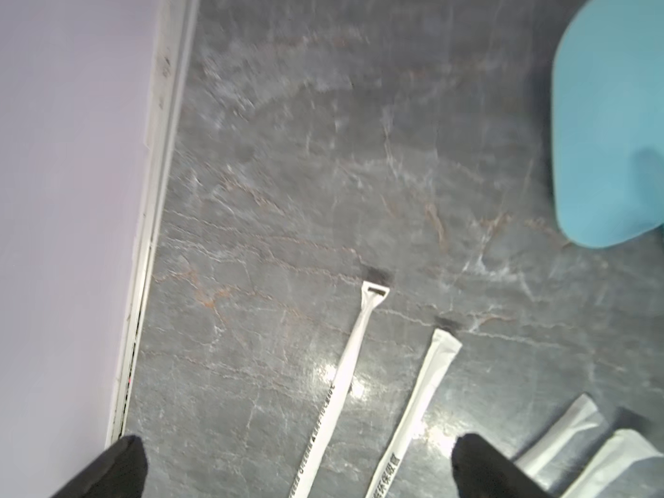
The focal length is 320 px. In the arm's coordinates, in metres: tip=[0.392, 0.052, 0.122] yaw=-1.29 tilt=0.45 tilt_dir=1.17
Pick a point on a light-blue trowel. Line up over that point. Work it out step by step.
Light-blue trowel: pixel (648, 75)
Going straight down, the gripper lands at: (354, 328)
Error right in the picture: about 0.111 m
Error up in the picture: about 0.114 m
Picture right, in the arm's axes = (cos(yaw), sin(yaw)) = (cos(-1.29), sin(-1.29)) = (0.277, -0.961)
Picture up, in the arm's axes = (-sin(yaw), cos(yaw)) = (0.961, 0.277)
Move = error right * picture right + error up * picture up = 0.111 * (0.277, -0.961) + 0.114 * (0.961, 0.277) = (0.140, -0.075) m
Goal = tip + move = (0.392, 0.052) + (0.140, -0.075) = (0.532, -0.023) m
Distance to move = sqrt(0.140^2 + (-0.075)^2) = 0.159 m
Lined up before the move (within 0.02 m)? 0.159 >= 0.02, so no
